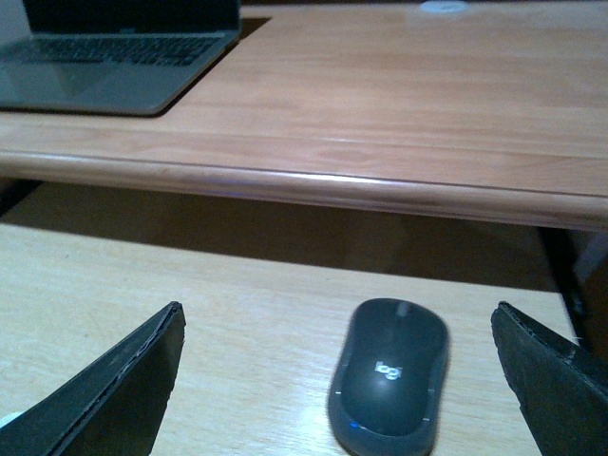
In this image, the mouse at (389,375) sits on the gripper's right.
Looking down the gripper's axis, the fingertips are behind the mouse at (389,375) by 0.06 metres.
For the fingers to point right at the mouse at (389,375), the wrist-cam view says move down.
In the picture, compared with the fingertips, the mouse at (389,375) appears lower.
